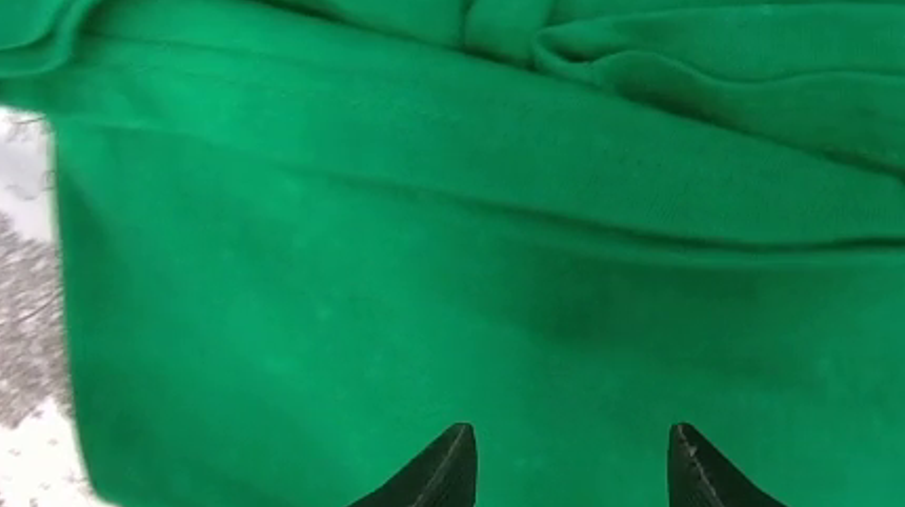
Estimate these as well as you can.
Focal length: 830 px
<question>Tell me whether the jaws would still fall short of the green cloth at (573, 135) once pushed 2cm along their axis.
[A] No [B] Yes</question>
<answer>B</answer>
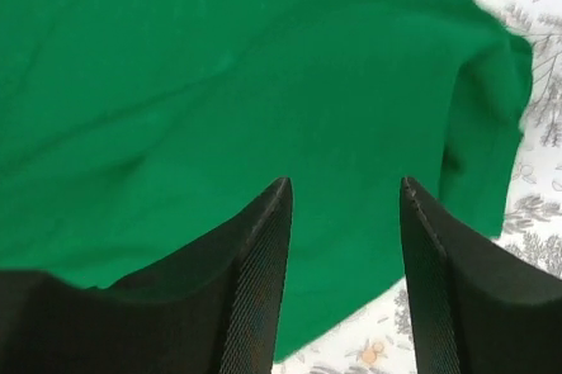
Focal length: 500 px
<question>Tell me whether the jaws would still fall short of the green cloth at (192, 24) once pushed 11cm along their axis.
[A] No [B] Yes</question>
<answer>B</answer>
